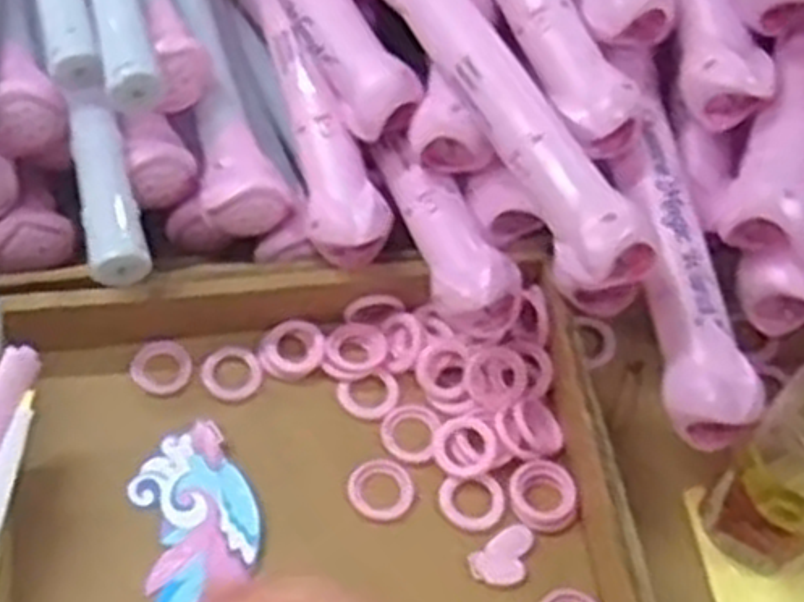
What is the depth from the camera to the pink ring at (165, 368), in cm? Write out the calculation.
Edges: (129, 368), (193, 368)
Actual size across the view ≈ 4.1 cm
Size in pixels = 193 − 129 = 64 px
Focal length ≈ 1190 px
Depth = focal length × actual size ÷ size in pixels = 1190 × 4.1 ÷ 64 = 76.2 cm
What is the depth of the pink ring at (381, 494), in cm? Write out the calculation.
Edges: (346, 490), (416, 490)
Actual size across the view ≈ 4.2 cm
Size in pixels = 416 − 346 = 70 px
Depth = focal length × actual size ÷ size in pixels = 1190 × 4.2 ÷ 70 = 71.4 cm
